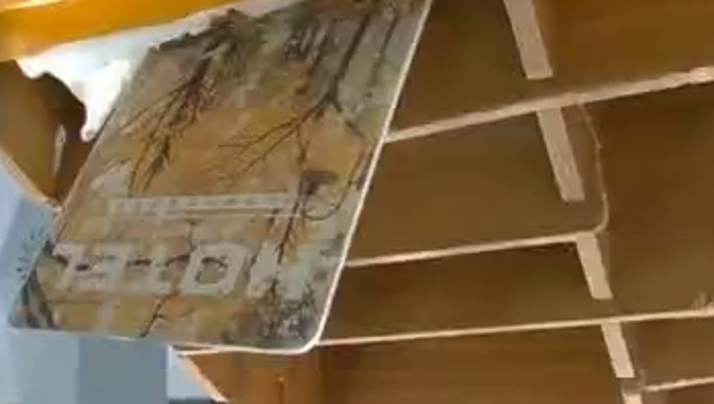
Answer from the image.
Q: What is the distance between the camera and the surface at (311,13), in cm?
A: Approx. 14 cm.
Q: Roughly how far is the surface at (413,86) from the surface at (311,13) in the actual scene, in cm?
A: Approx. 2 cm.
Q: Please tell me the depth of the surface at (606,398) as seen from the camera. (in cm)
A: Approx. 23 cm.
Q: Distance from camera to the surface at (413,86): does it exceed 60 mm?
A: Yes.
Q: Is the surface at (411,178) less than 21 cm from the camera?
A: Yes.
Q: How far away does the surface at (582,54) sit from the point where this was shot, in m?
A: Approx. 0.13 m.
